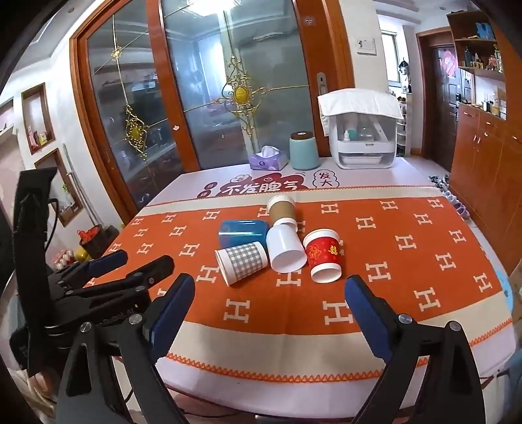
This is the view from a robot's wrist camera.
[request] To pick up the grey checked paper cup @ column 238, row 262, how wide is it across? Report lengths in centimeters. Return JSON.
[reply] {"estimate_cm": 5.8}
[request] Which is nearer to us in this shot, the white cup @ column 287, row 255 or the white appliance? Return JSON.
[reply] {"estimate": "white cup"}
[request] how wide would u say the white cup @ column 287, row 255 is
Report lengths in centimeters. Return JSON.
[reply] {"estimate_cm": 6.3}
[request] Would you say the blue cup @ column 234, row 233 or the grey checked paper cup @ column 238, row 262 is farther from the camera? Return JSON.
[reply] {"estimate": "blue cup"}
[request] I'm about to grab the red cup @ column 321, row 243. How wide is it? Report lengths in centimeters. Return JSON.
[reply] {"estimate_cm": 5.9}
[request] What's the camera's distance to the red cup @ column 321, row 243? Report lengths in centimeters. Return JSON.
[reply] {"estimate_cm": 34.2}
[request] Along its longest axis, how long is the white cup @ column 287, row 255? Report lengths in centimeters. Return JSON.
[reply] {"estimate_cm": 9.8}
